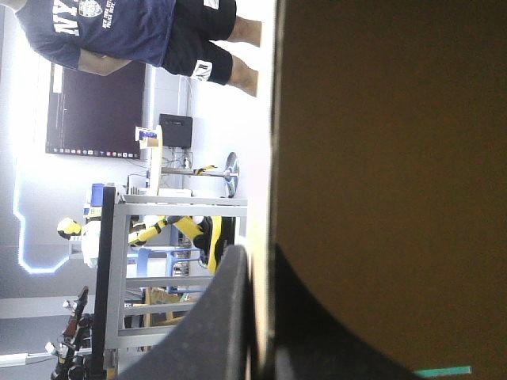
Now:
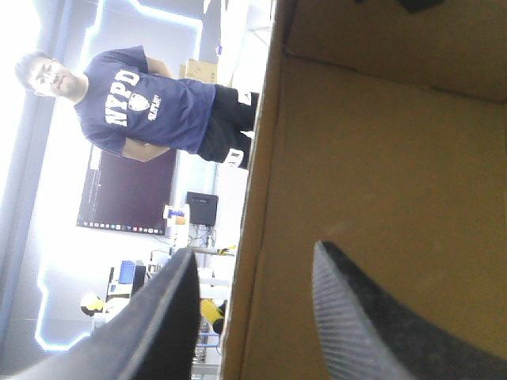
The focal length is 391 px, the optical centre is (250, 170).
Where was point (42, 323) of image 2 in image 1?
[23, 249]
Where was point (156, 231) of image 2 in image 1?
[131, 155]
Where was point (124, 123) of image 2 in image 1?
[76, 32]
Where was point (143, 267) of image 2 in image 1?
[112, 189]
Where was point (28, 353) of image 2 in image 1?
[14, 277]
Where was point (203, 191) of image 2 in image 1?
[176, 113]
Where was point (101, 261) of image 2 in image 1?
[78, 187]
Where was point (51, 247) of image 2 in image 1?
[22, 175]
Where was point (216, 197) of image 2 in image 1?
[191, 118]
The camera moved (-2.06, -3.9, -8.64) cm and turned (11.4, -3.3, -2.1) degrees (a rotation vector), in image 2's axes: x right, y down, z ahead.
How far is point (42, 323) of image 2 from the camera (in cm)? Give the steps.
Same point in image 1: (23, 249)
Lens distortion: small
With the camera's turn undone = (23, 249) rotated by (-11.4, 3.3, 2.1) degrees = (36, 322)
Parallax in x = 36 - 42 = -6 px, too small to triangulate
Estimated depth ≈ 545.4 cm
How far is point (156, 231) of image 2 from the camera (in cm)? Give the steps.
Same point in image 1: (131, 155)
Lens distortion: small
With the camera's turn undone = (131, 155) rotated by (-11.4, 3.3, 2.1) degrees = (153, 229)
Parallax in x = 153 - 156 = -3 px, too small to triangulate
Estimated depth ≈ 593.2 cm
